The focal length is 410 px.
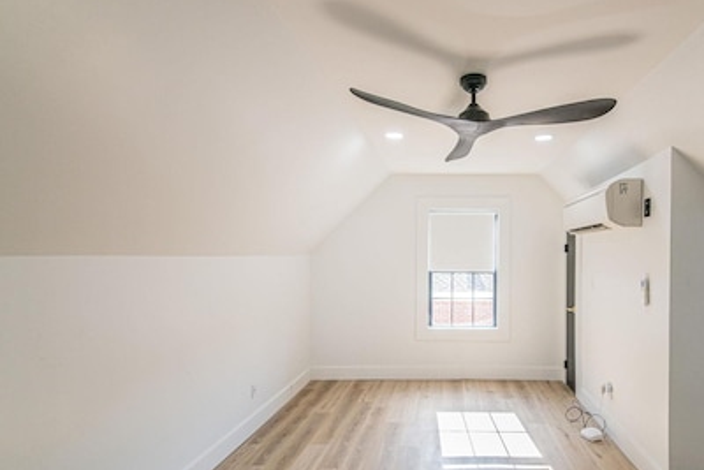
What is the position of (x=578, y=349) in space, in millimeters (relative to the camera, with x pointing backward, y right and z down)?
(-3759, 2334, 1182)

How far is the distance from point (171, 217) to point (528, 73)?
209 centimetres

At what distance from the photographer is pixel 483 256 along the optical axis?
4.78m

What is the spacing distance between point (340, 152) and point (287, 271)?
5.19ft

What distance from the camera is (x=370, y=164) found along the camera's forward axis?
4244 mm

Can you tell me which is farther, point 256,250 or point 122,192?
point 256,250

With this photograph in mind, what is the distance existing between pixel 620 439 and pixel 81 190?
3577mm

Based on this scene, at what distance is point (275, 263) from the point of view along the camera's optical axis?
422 centimetres

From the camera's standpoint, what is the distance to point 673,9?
1576 mm

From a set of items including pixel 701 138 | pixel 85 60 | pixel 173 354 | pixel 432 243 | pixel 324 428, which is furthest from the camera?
pixel 432 243

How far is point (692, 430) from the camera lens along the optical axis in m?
2.00

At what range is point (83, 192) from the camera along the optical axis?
189 cm

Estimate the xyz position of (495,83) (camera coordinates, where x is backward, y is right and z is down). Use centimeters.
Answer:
(-238, 87, -88)

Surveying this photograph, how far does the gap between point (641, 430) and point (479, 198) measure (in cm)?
301

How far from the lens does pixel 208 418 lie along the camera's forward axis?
9.95 ft

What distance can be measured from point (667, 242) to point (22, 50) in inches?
116

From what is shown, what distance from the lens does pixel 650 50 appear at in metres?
1.88

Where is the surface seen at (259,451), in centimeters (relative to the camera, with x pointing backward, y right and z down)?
(-320, -65, 166)

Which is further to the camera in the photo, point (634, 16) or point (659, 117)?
point (659, 117)

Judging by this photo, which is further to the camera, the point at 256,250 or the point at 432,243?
the point at 432,243

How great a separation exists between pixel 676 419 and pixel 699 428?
139 millimetres

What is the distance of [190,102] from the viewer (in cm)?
198

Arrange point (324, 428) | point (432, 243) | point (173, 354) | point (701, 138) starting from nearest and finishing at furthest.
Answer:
1. point (701, 138)
2. point (173, 354)
3. point (324, 428)
4. point (432, 243)
